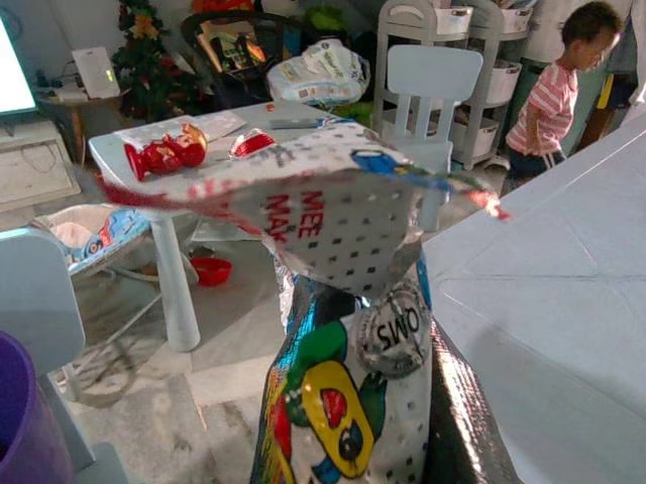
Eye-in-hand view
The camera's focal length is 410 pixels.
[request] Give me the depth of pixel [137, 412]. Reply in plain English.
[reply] 100.3 cm.
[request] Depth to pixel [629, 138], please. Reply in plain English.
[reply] It's roughly 49.4 cm from the lens.
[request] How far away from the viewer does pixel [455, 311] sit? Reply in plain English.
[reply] Its depth is about 22.5 cm.
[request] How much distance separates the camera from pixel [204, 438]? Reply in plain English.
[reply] I'd estimate 95.7 cm.
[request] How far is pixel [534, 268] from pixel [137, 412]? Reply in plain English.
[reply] My estimate is 103.6 cm.
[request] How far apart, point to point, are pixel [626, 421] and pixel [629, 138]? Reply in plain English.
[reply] Looks like 44.9 cm.
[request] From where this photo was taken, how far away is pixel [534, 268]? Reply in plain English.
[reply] That's 26.1 cm.
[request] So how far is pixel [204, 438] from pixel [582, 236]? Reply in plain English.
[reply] The distance is about 93.8 cm.
